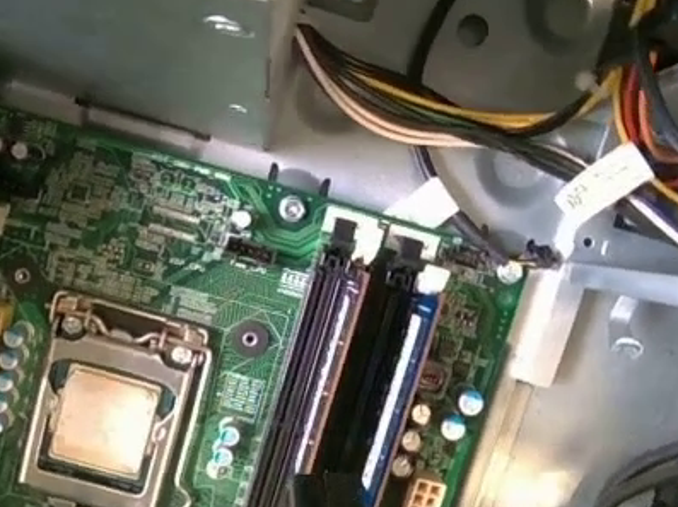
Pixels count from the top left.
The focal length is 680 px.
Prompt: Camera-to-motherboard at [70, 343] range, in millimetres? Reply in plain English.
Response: The distance from the camera to the motherboard at [70, 343] is 213 mm.

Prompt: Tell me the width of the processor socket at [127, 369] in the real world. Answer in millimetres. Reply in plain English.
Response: Edge to edge, the processor socket at [127, 369] spans 50 mm.

